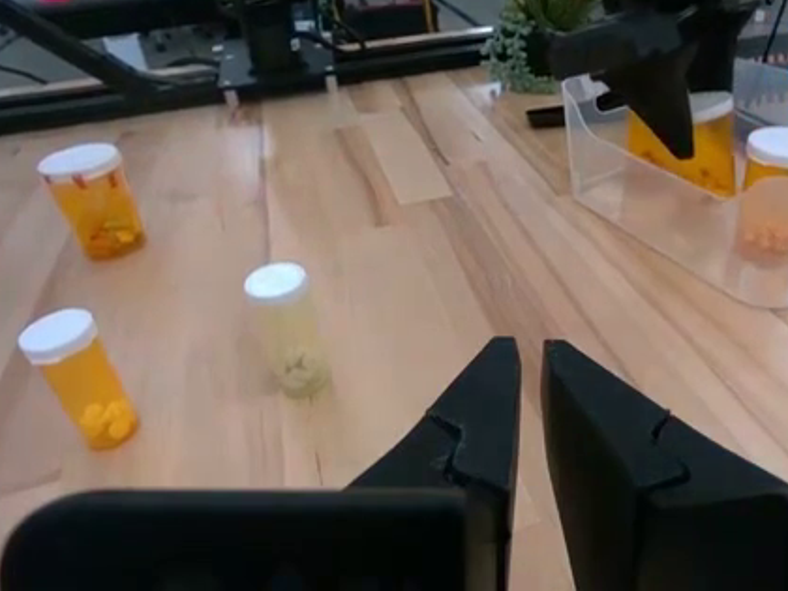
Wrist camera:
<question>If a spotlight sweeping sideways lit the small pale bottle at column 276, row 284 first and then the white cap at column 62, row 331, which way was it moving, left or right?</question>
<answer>Left</answer>
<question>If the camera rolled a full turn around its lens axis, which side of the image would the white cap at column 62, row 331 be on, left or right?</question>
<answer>Left</answer>
